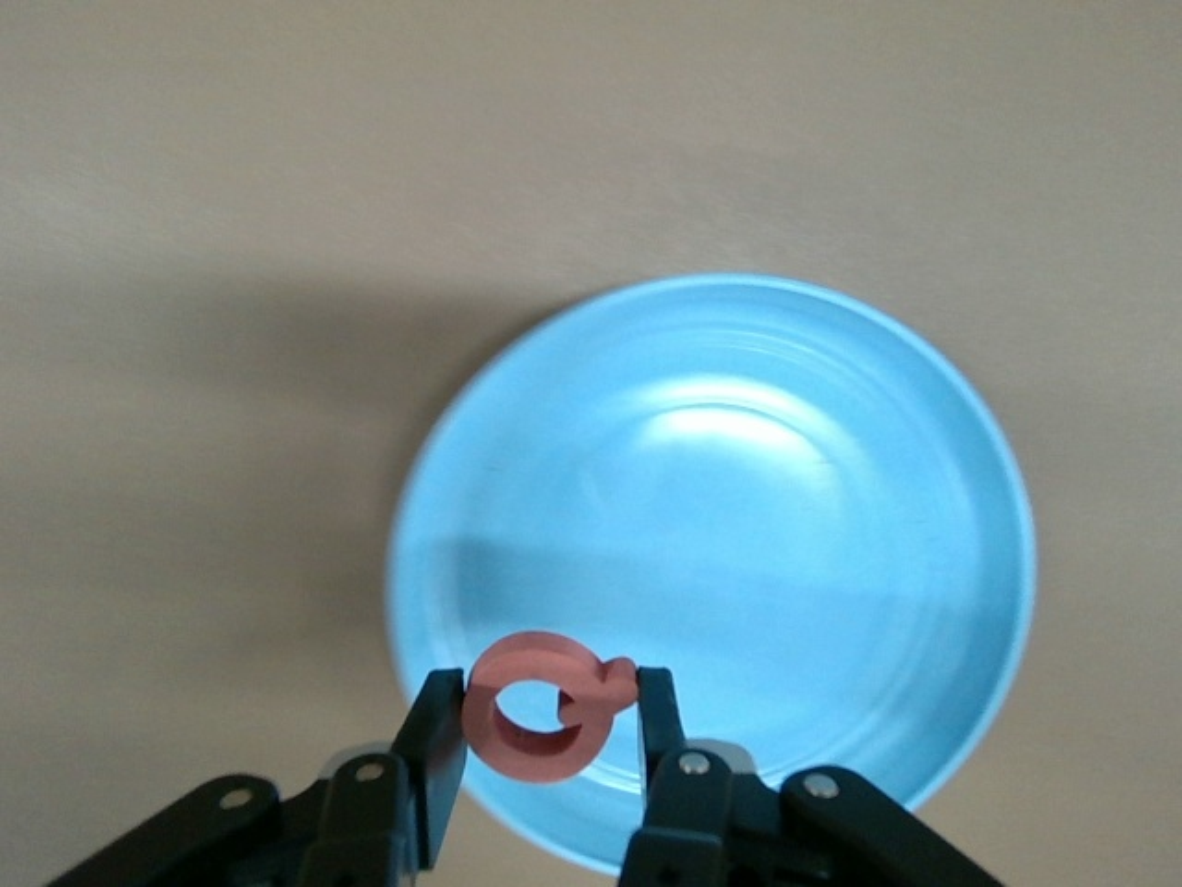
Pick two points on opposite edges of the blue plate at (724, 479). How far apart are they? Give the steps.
Real size ~ 19.0 cm
Edge pixels: (427, 441), (1033, 596)
Size in the image = sqrt((1033 - 427)**2 + (596 - 441)**2) = 626 px
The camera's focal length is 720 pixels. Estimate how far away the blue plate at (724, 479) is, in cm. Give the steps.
Distance = focal length * real size / size in the image = 720 * 19.0 / 626 = 21.9 cm
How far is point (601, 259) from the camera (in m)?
0.22
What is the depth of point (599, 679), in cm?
15.0
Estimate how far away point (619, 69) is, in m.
0.21
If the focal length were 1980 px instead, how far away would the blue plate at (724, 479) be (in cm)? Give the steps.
Distance = focal length * real size / size in the image = 1980 * 19.0 / 626 = 60.1 cm
